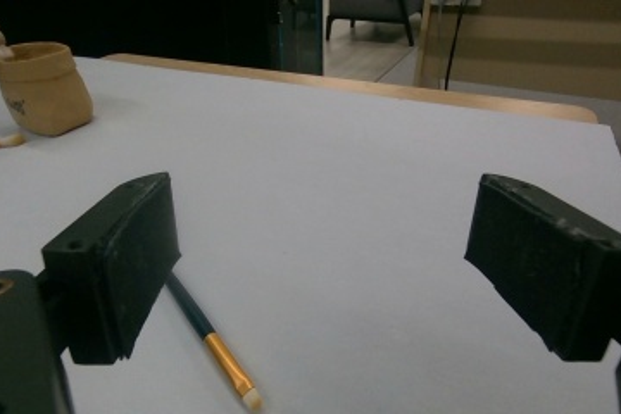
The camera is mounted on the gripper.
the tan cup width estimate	0.076 meters
